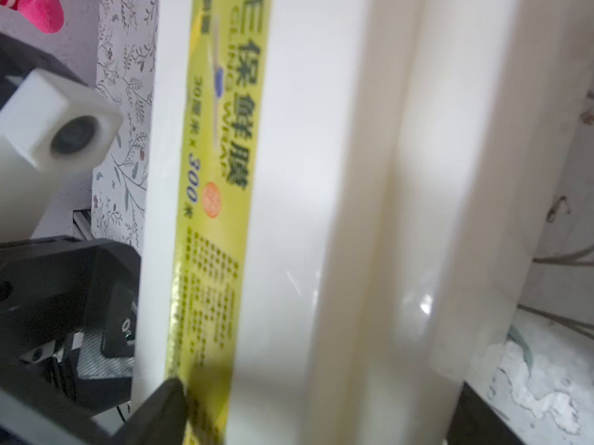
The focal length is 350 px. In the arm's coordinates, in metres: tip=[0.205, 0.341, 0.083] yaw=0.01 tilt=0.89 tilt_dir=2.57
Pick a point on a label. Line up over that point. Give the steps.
Label: at (229, 122)
Going straight down, the gripper lands at: (317, 403)
Gap right in the picture ≈ 0.002 m
Gap up in the picture ≈ 0.066 m
Picture right, in the arm's axes = (cos(yaw), sin(yaw)) = (cos(0.01), sin(0.01)) = (1.000, 0.010)
Picture up, in the arm's axes = (-sin(yaw), cos(yaw)) = (-0.010, 1.000)
Move = gap right · picture right + gap up · picture up = 0.002 · (1.000, 0.010) + 0.066 · (-0.010, 1.000) = (0.001, 0.066) m
Goal = tip + move = (0.205, 0.341) + (0.001, 0.066) = (0.206, 0.407) m
Distance to move = √(0.001² + 0.066²) = 0.066 m
Lined up before the move (within 0.02 m)? 0.066 ≥ 0.02, so no
